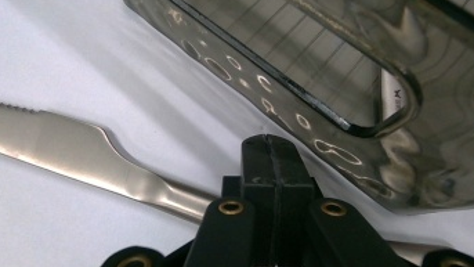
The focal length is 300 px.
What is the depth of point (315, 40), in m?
0.129
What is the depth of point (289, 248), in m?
0.075
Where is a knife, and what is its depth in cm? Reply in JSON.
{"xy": [60, 143], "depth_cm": 11.0}
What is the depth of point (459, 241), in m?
0.105
